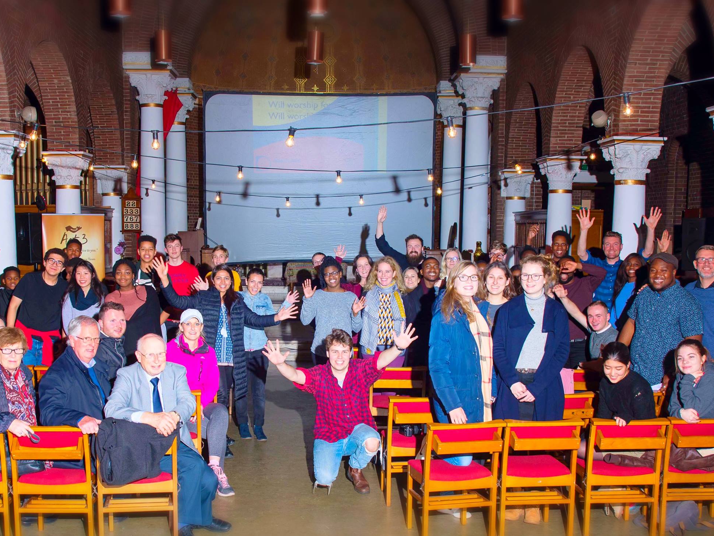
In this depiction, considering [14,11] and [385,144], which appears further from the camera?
[385,144]

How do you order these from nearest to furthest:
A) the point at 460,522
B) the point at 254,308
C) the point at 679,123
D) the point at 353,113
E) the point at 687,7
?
the point at 460,522, the point at 254,308, the point at 687,7, the point at 679,123, the point at 353,113

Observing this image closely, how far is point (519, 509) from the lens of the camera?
4.05 metres

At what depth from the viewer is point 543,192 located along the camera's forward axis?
13908mm

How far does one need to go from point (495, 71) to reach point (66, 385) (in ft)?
37.3

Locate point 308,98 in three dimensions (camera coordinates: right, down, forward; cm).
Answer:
(-124, -434, 1649)

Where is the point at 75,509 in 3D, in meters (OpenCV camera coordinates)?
(-1.55, 1.33, 3.56)

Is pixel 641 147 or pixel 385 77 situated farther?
pixel 385 77

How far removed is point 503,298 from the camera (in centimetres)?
454

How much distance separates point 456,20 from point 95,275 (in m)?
10.9

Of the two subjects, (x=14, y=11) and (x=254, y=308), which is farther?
(x=14, y=11)

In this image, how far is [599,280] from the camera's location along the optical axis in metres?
6.27

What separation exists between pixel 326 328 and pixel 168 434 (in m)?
2.24

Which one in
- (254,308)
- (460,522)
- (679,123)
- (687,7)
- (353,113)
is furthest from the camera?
(353,113)

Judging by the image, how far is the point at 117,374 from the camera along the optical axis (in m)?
3.86

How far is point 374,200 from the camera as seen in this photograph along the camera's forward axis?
1687 cm

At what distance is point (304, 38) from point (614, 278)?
42.1 feet

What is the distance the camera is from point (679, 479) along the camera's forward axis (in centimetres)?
377

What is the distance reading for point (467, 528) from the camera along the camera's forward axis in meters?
3.92

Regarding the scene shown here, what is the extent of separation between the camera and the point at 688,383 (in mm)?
3983

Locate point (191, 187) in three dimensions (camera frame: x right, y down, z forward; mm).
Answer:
(-4314, -2098, 16859)

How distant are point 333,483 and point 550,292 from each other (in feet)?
7.02

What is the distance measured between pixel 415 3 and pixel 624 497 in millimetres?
14405
